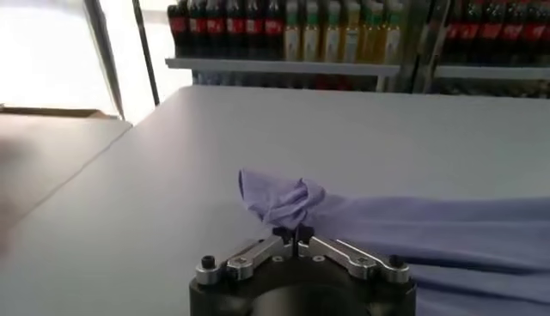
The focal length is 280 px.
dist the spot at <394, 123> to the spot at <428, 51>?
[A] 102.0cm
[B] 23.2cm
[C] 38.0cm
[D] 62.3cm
D
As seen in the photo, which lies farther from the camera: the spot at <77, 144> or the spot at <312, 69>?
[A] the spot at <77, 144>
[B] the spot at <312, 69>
B
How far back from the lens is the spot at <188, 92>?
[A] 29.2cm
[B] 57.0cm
B
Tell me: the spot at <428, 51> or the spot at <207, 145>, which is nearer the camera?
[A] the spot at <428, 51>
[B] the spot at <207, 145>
B
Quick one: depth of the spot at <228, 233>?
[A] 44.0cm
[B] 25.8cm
B
